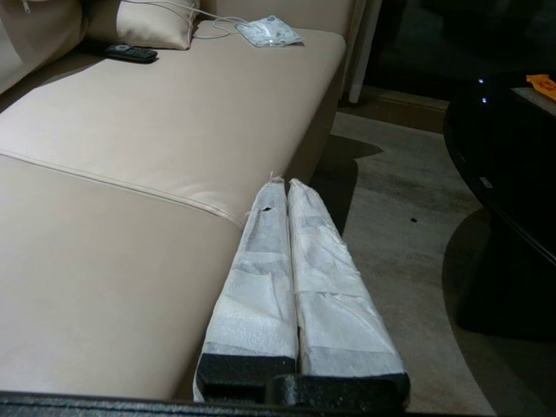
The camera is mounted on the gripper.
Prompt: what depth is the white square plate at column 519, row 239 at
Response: I can't see the white square plate here.

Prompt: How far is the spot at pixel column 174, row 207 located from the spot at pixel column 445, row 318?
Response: roughly 72.1 centimetres

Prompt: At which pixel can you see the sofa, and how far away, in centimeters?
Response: column 107, row 172, 51.7 centimetres

